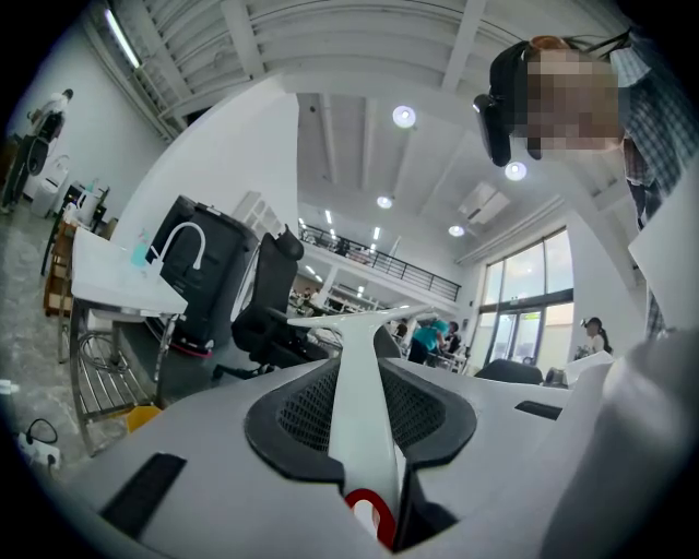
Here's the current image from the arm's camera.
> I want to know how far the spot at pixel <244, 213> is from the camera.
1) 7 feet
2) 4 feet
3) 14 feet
1
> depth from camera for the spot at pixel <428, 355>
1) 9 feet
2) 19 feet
1
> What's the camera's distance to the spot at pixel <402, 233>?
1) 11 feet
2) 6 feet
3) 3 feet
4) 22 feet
4
